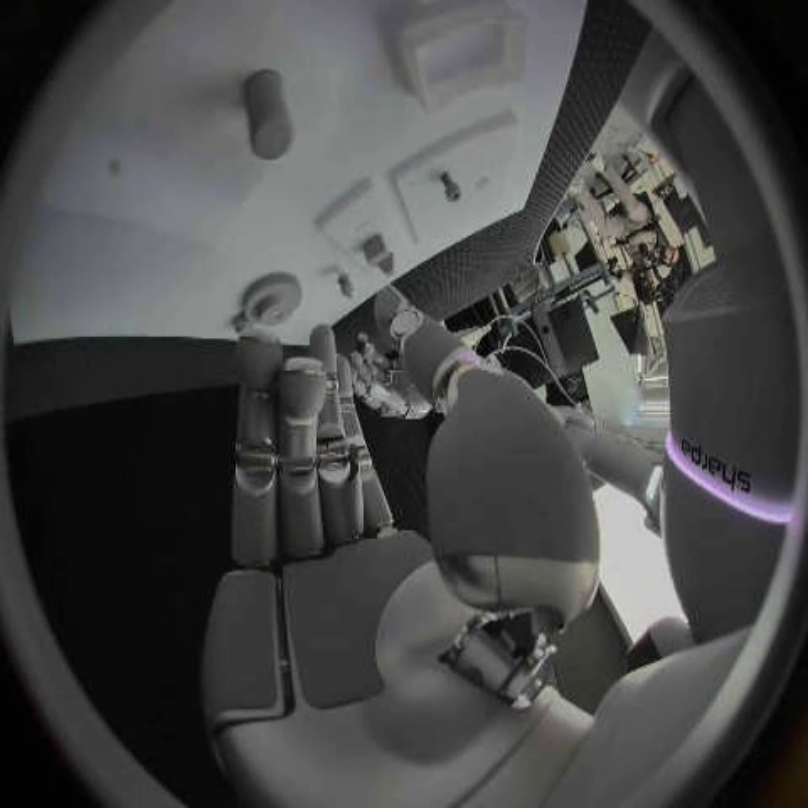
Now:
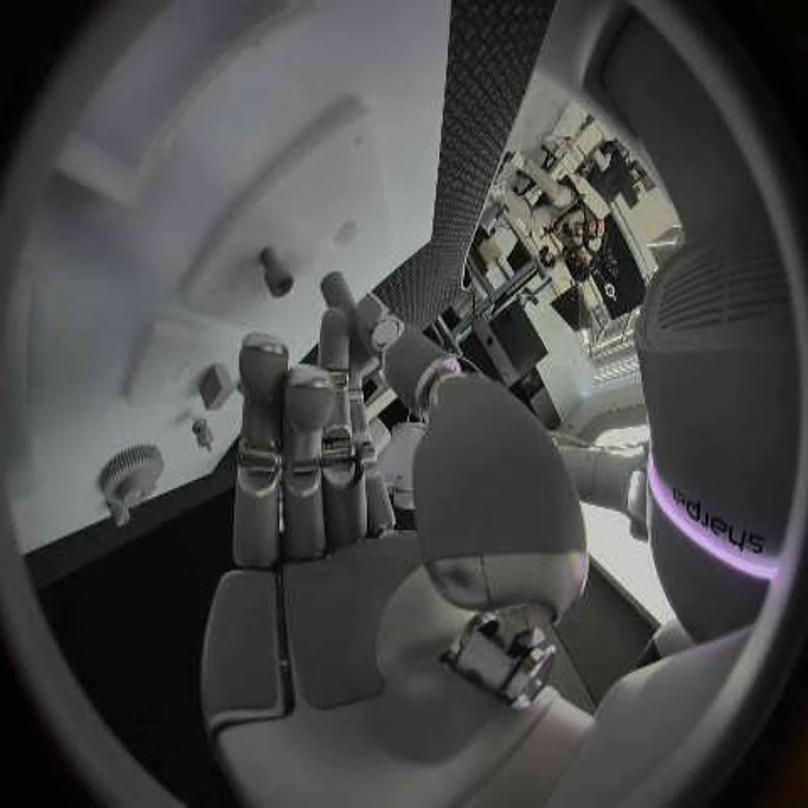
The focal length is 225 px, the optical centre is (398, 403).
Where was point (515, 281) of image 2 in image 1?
[579, 280]
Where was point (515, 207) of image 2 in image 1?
[590, 209]
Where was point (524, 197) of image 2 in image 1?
[600, 201]
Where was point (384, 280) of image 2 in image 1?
[483, 229]
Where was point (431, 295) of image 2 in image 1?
[504, 262]
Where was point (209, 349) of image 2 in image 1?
[381, 220]
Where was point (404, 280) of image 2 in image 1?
[492, 238]
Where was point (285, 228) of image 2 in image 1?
[457, 166]
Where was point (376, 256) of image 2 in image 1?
[488, 207]
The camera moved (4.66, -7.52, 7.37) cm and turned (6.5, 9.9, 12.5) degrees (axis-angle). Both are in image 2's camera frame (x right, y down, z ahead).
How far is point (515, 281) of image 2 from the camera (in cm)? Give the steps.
In image 1: (579, 280)
Lens distortion: too large to triangulate
Depth by eye: about 101.9 cm
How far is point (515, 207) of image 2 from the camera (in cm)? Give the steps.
In image 1: (590, 209)
Lens distortion: too large to triangulate
Depth by eye: about 178.1 cm
